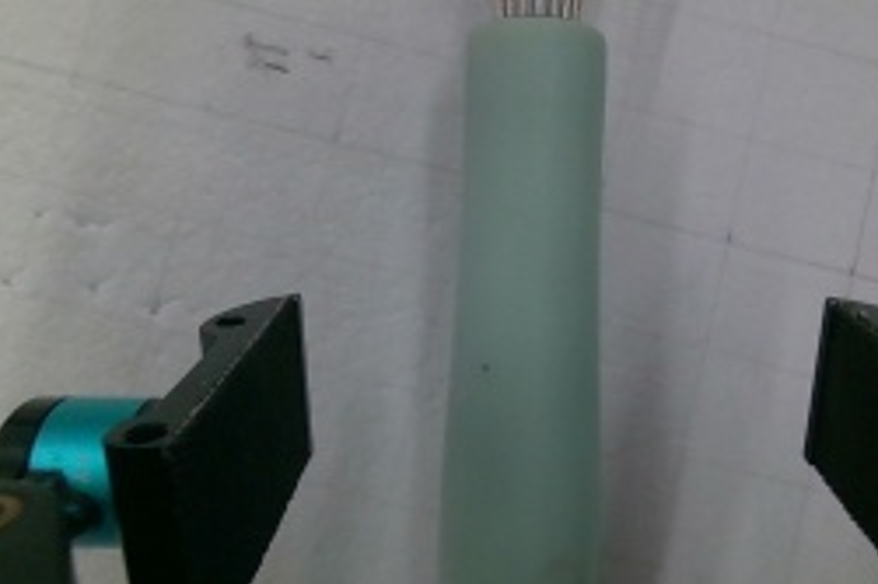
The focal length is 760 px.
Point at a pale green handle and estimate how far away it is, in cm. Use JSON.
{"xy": [519, 508], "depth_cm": 10.9}
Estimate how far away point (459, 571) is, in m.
0.11
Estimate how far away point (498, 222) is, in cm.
11.2
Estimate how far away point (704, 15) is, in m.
0.14
